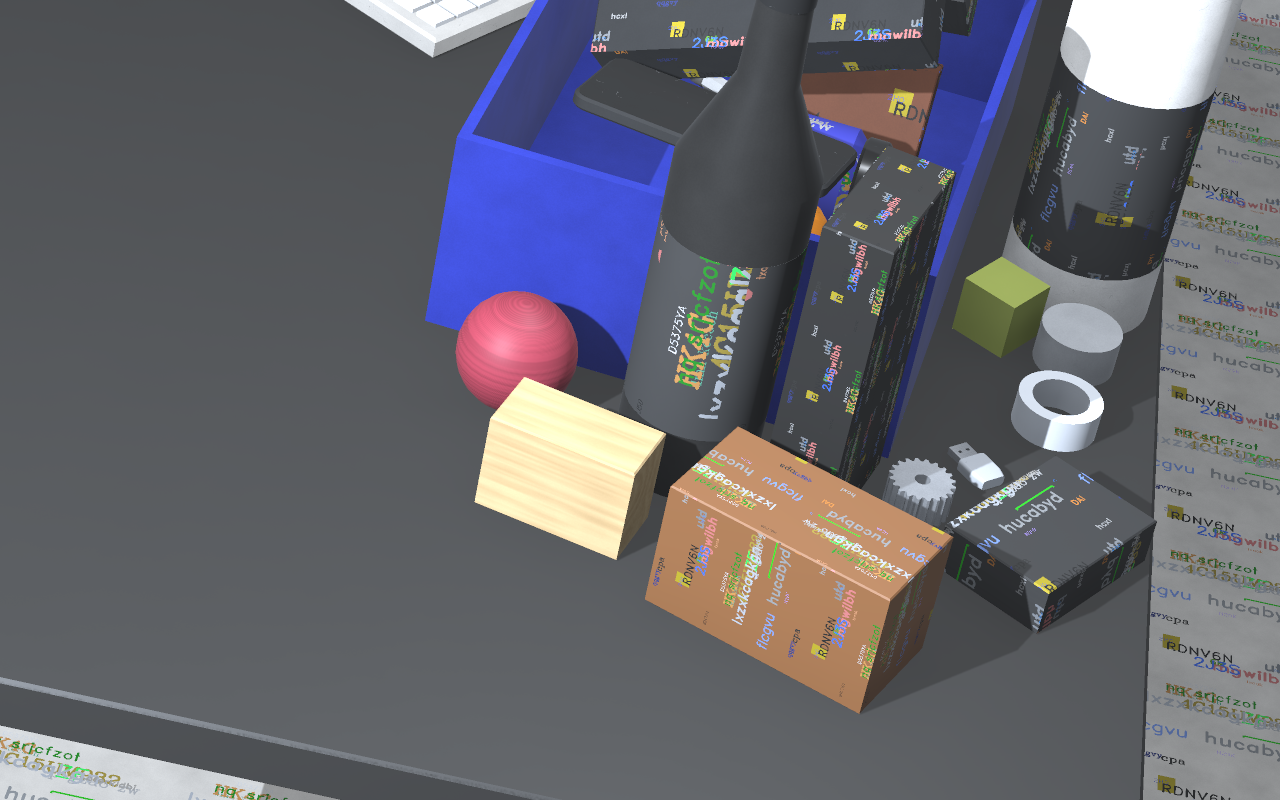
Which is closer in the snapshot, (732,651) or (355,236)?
(732,651)

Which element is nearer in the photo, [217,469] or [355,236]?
[217,469]

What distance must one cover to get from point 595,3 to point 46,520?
22.70 inches

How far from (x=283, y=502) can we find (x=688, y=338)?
22.0 cm

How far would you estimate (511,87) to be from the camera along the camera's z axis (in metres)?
2.167

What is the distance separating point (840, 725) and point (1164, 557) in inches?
58.55

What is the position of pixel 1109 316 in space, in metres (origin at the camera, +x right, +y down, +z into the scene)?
(0.262, -0.047, 2.226)

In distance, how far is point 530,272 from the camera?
2.117m

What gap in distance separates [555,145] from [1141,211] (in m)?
0.344

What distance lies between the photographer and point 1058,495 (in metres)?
2.078

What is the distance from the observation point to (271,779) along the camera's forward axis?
6.177 ft

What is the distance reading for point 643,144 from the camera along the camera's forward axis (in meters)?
2.321

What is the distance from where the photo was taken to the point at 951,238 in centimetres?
209.8

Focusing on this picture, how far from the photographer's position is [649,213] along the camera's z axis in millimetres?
2077

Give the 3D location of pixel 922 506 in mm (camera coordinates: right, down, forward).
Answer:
(147, 55, 2074)

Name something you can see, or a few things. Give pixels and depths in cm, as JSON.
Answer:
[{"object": "block", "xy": [1001, 307], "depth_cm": 220.3}, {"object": "ball", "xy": [515, 346], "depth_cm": 205.7}]

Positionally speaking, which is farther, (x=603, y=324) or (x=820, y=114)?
(x=820, y=114)

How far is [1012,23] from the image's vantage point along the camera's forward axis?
2.389 meters
